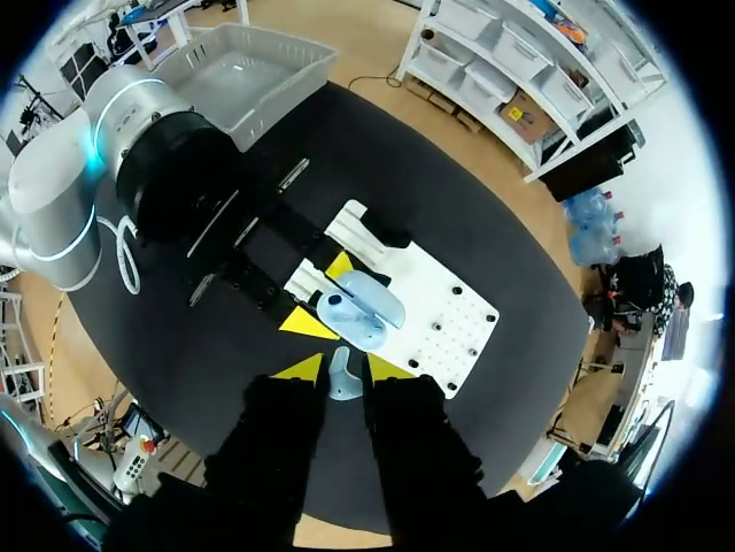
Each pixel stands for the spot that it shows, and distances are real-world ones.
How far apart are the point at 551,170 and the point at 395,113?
1.204 meters

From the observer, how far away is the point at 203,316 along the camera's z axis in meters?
0.282

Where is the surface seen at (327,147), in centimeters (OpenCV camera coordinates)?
(-3.8, -18.4, 33.9)

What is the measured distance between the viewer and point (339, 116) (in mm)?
349

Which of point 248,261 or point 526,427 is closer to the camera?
point 248,261

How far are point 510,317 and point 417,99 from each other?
153.9 centimetres

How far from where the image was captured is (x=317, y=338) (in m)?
0.302

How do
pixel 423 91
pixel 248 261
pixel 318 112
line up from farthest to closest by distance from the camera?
pixel 423 91 → pixel 318 112 → pixel 248 261

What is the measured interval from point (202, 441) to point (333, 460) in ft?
0.688

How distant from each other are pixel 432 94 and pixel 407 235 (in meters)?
1.550

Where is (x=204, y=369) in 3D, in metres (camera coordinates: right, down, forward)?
(-0.207, 0.142, 0.273)

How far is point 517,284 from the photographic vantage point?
35.8cm

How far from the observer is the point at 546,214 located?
4.341 feet

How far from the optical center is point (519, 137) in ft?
3.882

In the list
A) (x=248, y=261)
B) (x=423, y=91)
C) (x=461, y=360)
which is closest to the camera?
(x=248, y=261)

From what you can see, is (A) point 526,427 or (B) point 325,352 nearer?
(B) point 325,352

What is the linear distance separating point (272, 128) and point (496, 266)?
43.1 cm

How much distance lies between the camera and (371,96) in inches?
49.08

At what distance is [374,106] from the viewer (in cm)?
36.4

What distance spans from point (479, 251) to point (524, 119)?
145.7 centimetres

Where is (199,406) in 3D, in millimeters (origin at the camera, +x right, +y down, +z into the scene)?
(-227, 204, 263)

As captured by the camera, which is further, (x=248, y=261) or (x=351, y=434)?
(x=351, y=434)

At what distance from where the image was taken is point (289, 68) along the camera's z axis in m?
0.353
